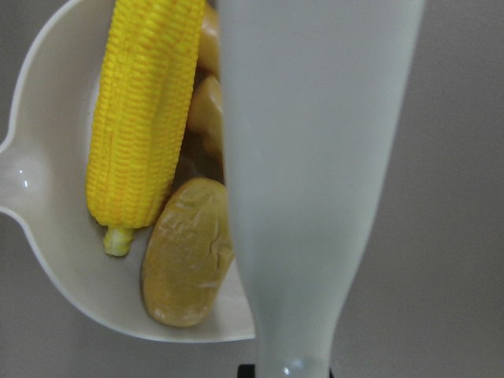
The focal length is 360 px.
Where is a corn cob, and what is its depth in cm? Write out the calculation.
Pixel: (151, 51)
Edges: (94, 116), (183, 132)
Size in the image = √((183 - 94)² + (132 - 116)²) = 90 px
Physical size ≈ 5.5 cm
Distance = focal length × physical size / size in the image = 360 × 5.5 / 90 = 22.0 cm
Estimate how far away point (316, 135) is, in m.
0.191
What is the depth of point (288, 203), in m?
0.181
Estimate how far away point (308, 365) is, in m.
0.127
